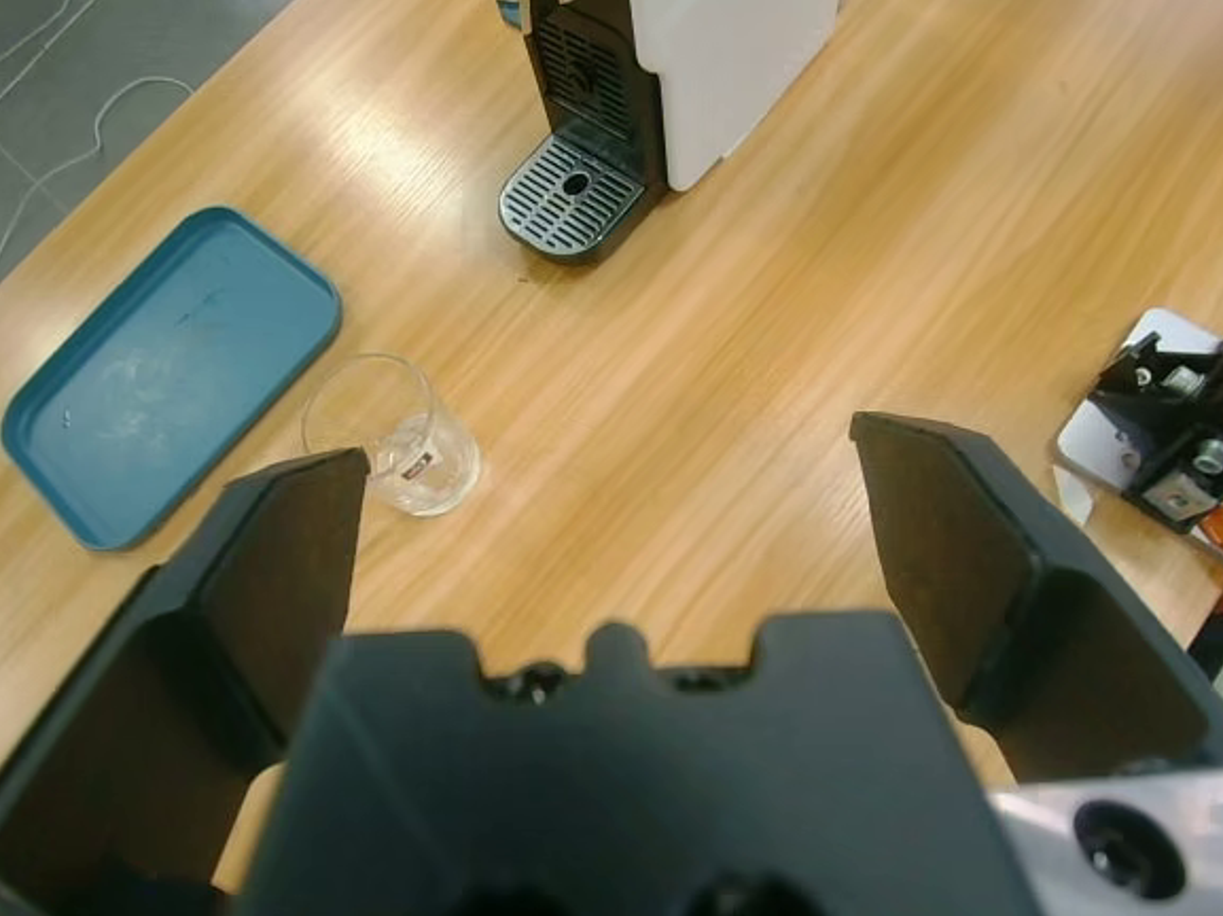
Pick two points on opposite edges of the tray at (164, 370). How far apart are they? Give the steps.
Physical span ~ 24.0 cm
Edges: (48, 501), (284, 248)
Apparent span = sqrt((284 - 48)**2 + (501 - 248)**2) = 346 px
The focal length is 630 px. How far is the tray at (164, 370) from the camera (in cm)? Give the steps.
Depth = focal length * physical span / apparent span = 630 * 24.0 / 346 = 43.7 cm
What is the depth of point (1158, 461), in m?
0.318
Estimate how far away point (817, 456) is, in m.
0.370
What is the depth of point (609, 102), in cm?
36.4
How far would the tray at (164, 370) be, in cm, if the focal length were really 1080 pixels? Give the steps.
Depth = focal length * physical span / apparent span = 1080 * 24.0 / 346 = 74.9 cm
